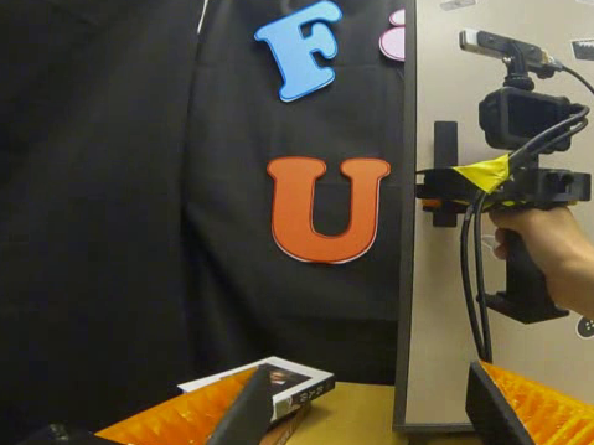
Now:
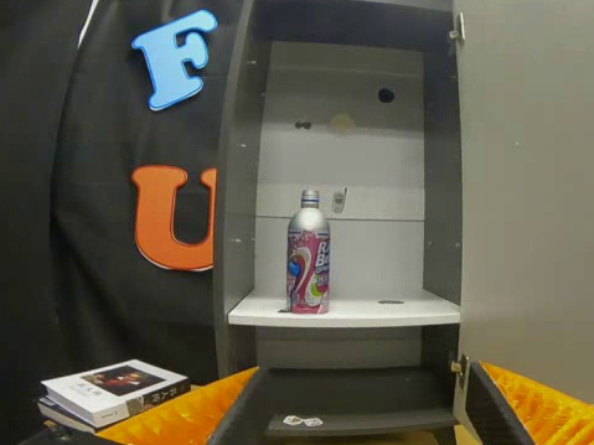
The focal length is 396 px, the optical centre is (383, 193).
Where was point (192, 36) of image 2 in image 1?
[318, 27]
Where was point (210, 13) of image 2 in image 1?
[332, 3]
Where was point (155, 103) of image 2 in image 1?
[286, 94]
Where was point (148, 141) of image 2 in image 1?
[282, 133]
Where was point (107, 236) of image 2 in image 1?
[243, 230]
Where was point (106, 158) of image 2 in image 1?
[238, 151]
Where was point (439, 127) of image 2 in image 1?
out of view
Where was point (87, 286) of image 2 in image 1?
[217, 281]
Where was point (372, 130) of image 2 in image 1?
hidden
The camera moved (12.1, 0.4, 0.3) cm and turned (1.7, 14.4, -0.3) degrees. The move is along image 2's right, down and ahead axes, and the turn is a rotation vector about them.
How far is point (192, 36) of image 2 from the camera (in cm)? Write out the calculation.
Match in image 1: (318, 27)
Lens distortion: too large to triangulate
Depth ≈ 97.8 cm
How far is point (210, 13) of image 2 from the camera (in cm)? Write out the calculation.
Match in image 1: (332, 3)
Lens distortion: too large to triangulate
Depth ≈ 100.0 cm
